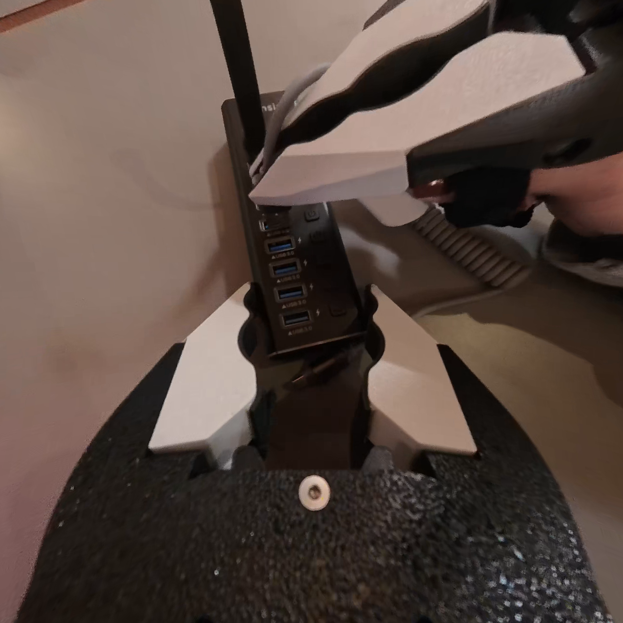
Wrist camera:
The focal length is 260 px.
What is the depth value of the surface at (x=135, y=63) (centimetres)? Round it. The surface at (x=135, y=63) sits about 21 centimetres away.
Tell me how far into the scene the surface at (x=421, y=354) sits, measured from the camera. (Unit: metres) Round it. Around 0.09 metres.
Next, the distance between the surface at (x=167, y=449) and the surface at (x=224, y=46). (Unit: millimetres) Somewhere around 141 millimetres.
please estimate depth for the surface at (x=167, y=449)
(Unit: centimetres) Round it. The camera is 6 centimetres from the surface at (x=167, y=449).
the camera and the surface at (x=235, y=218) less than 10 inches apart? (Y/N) Y
